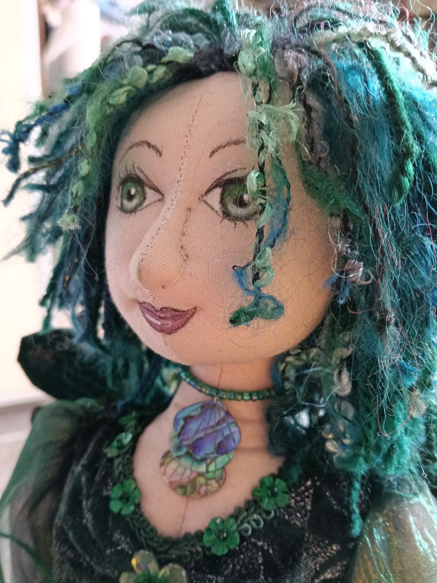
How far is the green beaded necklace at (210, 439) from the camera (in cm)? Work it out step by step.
Opposite edges: (223, 389), (196, 496)
Actual span ≈ 4.4 cm
Apparent span = √((223 − 196)² + (496 − 389)²) = 110 px
Focal length ≈ 450 px
Distance = focal length × actual span / apparent span = 450 × 4.4 / 110 = 18.0 cm
